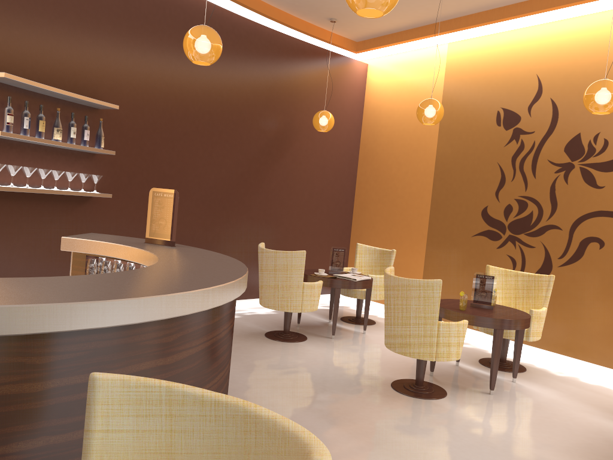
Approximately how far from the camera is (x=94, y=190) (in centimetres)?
521

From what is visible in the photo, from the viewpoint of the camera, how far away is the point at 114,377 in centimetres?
140

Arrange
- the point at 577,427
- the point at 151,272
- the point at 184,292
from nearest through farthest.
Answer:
the point at 184,292
the point at 151,272
the point at 577,427

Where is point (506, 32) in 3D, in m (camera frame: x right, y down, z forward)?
(2.49, -2.46, 6.61)

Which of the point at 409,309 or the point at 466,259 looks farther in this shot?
the point at 466,259

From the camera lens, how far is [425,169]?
7495mm

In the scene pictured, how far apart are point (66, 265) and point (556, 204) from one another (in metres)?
5.29

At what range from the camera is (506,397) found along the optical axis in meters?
4.61

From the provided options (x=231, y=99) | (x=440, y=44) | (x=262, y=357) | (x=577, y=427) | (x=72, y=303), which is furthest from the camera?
(x=440, y=44)

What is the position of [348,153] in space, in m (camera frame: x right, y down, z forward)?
(0.66, -1.21, 8.38)

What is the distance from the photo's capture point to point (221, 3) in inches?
261

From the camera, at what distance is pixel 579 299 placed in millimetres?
5805

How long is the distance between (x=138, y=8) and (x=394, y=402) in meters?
4.65

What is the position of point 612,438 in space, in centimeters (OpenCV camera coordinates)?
(226, 154, 392)

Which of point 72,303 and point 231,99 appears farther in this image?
point 231,99

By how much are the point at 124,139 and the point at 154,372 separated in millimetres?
3999

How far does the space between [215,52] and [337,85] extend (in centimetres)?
434

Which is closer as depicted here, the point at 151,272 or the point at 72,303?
the point at 72,303

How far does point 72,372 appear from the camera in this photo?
6.17ft

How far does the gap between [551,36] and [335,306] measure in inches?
158

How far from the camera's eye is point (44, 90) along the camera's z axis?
450 centimetres

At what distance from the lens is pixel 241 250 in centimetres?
719

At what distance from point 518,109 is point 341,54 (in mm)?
2878
